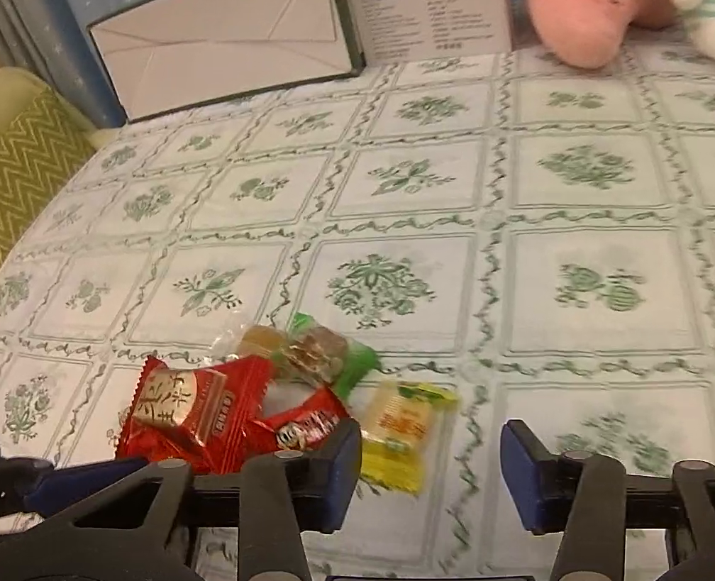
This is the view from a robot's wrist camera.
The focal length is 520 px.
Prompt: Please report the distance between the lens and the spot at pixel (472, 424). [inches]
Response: The camera's distance to the spot at pixel (472, 424) comes out to 7.4 inches.

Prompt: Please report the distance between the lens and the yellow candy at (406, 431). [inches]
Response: The camera's distance to the yellow candy at (406, 431) comes out to 7.2 inches.

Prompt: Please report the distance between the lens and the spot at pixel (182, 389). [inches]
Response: The camera's distance to the spot at pixel (182, 389) comes out to 7.8 inches.

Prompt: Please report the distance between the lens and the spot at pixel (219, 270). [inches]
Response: The camera's distance to the spot at pixel (219, 270) comes out to 11.7 inches.

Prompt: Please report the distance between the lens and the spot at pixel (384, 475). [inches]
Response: The camera's distance to the spot at pixel (384, 475) comes out to 7.1 inches.

